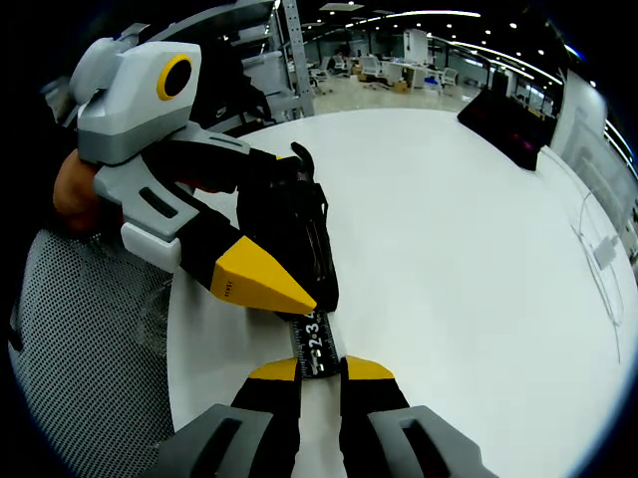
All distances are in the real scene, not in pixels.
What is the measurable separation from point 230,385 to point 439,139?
428mm

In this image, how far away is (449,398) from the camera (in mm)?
93

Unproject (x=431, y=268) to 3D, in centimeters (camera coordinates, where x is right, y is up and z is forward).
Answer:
(8.6, -1.2, 14.9)

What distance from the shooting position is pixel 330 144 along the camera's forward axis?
1.009 feet

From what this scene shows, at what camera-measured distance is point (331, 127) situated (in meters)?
0.362

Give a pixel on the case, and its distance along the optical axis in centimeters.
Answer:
(295, 234), 11.9 centimeters

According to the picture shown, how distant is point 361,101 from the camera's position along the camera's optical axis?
2299 mm

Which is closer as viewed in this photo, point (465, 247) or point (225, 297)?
point (225, 297)

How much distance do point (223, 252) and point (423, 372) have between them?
135 mm

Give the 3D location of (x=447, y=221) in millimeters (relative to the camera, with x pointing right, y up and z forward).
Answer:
(120, 30, 174)

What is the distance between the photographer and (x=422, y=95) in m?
2.533

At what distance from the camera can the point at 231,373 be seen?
0.399 feet

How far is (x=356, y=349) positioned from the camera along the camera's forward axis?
0.126m

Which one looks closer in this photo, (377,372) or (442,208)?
(377,372)

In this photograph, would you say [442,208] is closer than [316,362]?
No

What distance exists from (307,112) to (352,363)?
3.372 feet

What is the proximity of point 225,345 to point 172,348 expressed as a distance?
5.7 centimetres

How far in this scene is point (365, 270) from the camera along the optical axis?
0.523ft
